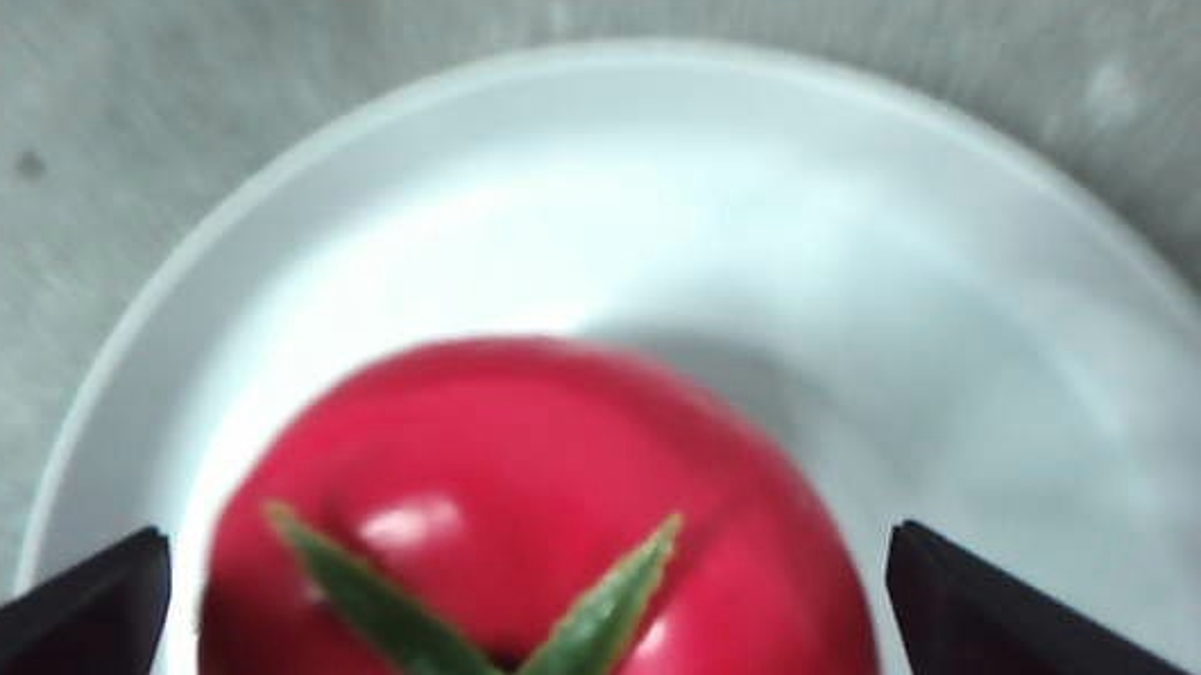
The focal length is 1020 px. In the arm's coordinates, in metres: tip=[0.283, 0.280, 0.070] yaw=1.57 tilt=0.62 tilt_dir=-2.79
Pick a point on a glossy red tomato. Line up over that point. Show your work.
Glossy red tomato: pixel (535, 565)
Spot straight below the gripper: (538, 557)
Error right in the picture ≈ 0.005 m
Error up in the picture ≈ 0.000 m
Picture right, in the arm's axes = (cos(yaw), sin(yaw)) = (cos(1.57), sin(1.57)) = (0.001, 1.000)
Picture up, in the arm's axes = (-sin(yaw), cos(yaw)) = (-1.000, 0.001)
Move = error right × picture right + error up × picture up = 0.005 × (0.001, 1.000) + 0.000 × (-1.000, 0.001) = (0.000, 0.005) m
Target = tip + move = (0.283, 0.280) + (0.000, 0.005) = (0.283, 0.285) m
Distance to move = √(0.000² + 0.005²) = 0.005 m
Lined up already (within 0.02 m)? 0.005 < 0.02, so yes
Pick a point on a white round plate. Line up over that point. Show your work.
White round plate: pixel (694, 204)
Spot straight below the gripper: (538, 557)
Error right in the picture ≈ 0.017 m
Error up in the picture ≈ 0.054 m
Picture right, in the arm's axes = (cos(yaw), sin(yaw)) = (cos(1.57), sin(1.57)) = (0.001, 1.000)
Picture up, in the arm's axes = (-sin(yaw), cos(yaw)) = (-1.000, 0.001)
Move = error right × picture right + error up × picture up = 0.017 × (0.001, 1.000) + 0.054 × (-1.000, 0.001) = (-0.054, 0.017) m
Target = tip + move = (0.283, 0.280) + (-0.054, 0.017) = (0.229, 0.297) m
Distance to move = √((-0.054)² + 0.017²) = 0.057 m
Lined up already (within 0.02 m)? 0.057 ≥ 0.02, so no
